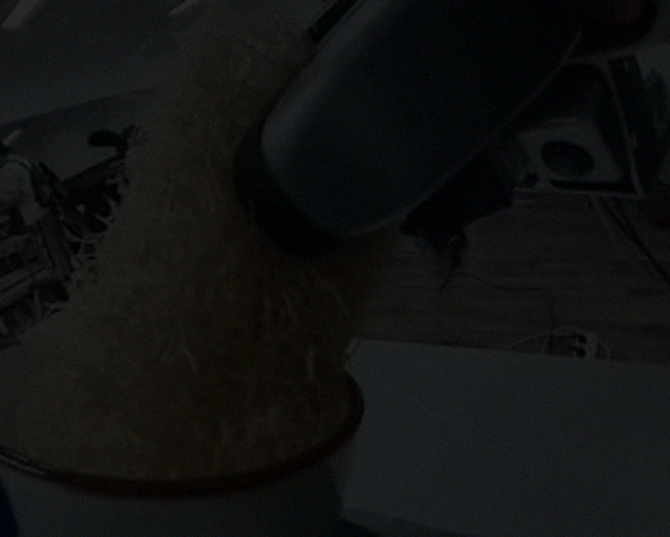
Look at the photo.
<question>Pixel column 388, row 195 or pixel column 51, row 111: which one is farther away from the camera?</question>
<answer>pixel column 51, row 111</answer>
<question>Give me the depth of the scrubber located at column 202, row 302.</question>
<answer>2.0 inches</answer>
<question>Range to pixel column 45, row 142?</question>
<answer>154.8 inches</answer>
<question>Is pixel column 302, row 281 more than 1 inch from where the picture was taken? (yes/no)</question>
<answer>yes</answer>
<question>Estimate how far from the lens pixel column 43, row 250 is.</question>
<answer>124.6 inches</answer>
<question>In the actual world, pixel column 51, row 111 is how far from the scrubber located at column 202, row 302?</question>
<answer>217.0 inches</answer>
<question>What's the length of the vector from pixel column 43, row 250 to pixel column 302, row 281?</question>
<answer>164.3 inches</answer>
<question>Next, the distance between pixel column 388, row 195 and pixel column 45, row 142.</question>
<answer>213.2 inches</answer>
